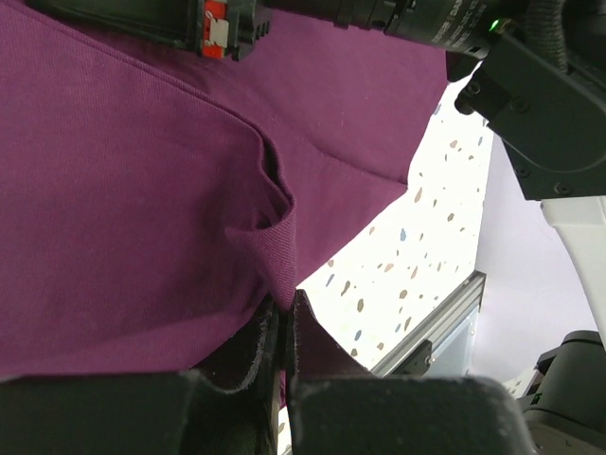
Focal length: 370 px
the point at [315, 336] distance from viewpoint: 93 mm
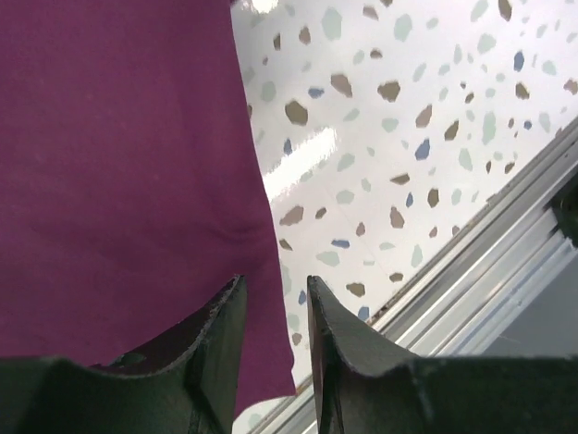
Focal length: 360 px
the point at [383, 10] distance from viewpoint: 261 mm
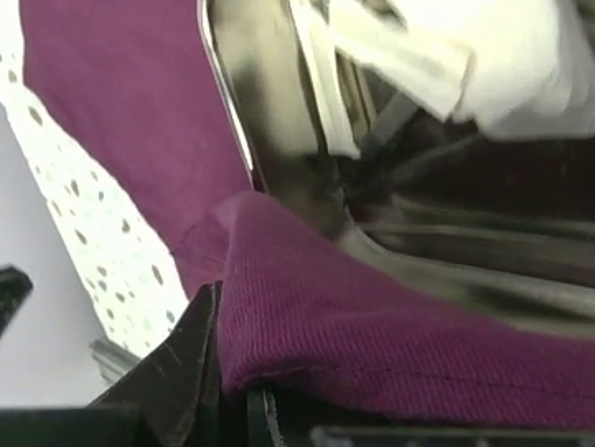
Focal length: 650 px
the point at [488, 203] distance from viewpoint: 259 mm
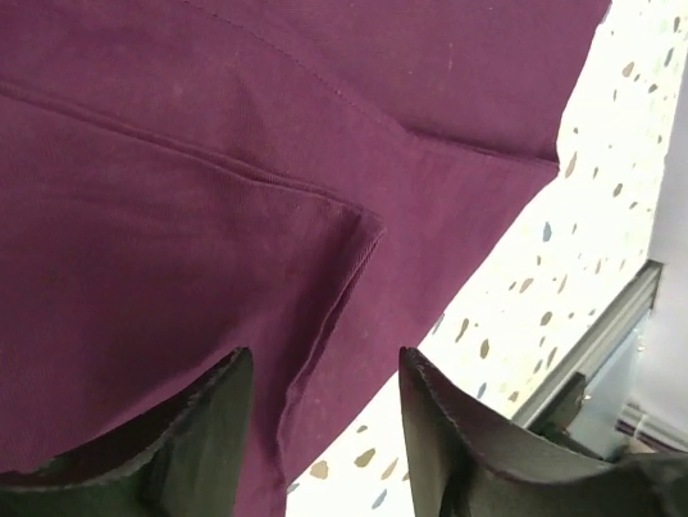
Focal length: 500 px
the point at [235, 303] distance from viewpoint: 164 mm
